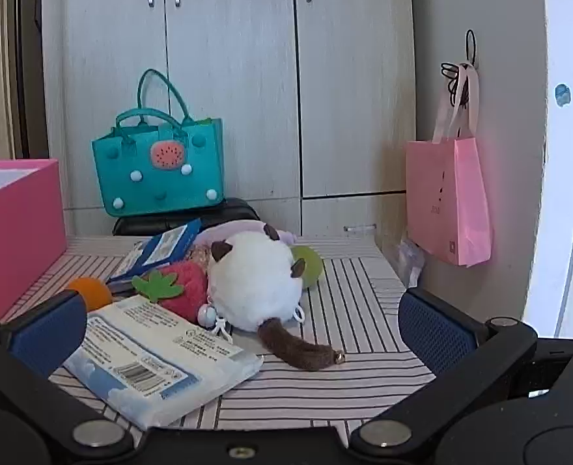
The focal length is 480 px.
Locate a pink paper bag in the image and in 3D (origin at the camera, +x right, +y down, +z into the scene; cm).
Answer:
[447, 196], at (35.1, -7.2, 101.5)

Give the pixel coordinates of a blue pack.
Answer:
(158, 248)

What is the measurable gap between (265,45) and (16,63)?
0.771 m

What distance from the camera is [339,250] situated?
56.6cm

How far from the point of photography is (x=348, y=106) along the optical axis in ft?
4.324

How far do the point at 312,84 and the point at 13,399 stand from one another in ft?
4.264

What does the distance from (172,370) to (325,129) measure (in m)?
1.116

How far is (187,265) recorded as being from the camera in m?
0.405

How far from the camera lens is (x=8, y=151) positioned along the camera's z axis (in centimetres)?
129.7

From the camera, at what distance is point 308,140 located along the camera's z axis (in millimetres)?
1328

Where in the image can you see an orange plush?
(90,291)

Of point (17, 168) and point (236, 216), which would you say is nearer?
point (17, 168)

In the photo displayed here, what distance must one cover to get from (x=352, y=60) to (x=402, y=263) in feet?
1.912

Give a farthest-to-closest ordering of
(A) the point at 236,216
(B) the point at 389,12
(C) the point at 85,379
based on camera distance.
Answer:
(B) the point at 389,12 > (A) the point at 236,216 > (C) the point at 85,379

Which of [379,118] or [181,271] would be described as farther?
[379,118]

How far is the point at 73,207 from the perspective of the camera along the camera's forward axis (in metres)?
1.276

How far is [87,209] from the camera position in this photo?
128.4 cm

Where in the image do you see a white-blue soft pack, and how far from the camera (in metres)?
(161, 362), 0.298 metres

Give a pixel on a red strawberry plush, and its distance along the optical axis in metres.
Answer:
(181, 287), 0.374 metres

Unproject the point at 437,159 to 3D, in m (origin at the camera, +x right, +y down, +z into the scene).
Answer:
(0.345, -0.159, 1.057)

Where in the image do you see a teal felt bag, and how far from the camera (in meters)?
[158, 167], 1.099 meters

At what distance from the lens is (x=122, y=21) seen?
1153 millimetres

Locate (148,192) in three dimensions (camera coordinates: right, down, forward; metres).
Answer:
(-0.328, -0.092, 1.122)
